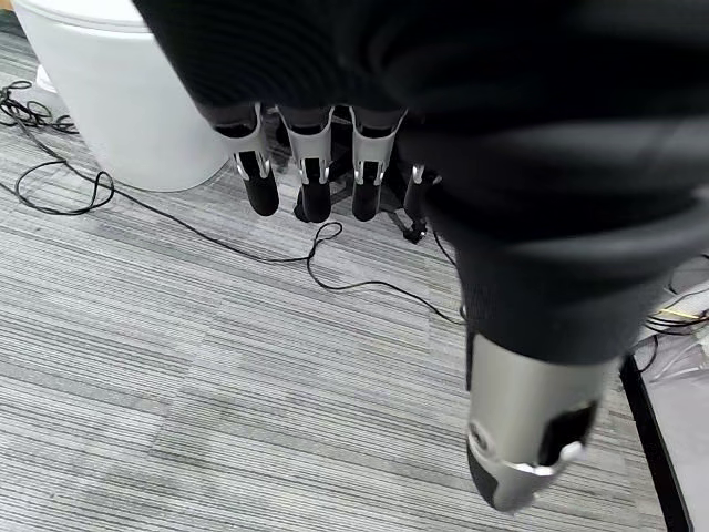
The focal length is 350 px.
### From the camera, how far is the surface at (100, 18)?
52.6cm

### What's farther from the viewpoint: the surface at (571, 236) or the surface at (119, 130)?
the surface at (119, 130)

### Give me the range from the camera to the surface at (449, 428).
68.7cm

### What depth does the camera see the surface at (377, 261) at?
88.9cm

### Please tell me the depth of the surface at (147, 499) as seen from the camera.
49.4cm

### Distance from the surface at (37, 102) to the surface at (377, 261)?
97.3cm

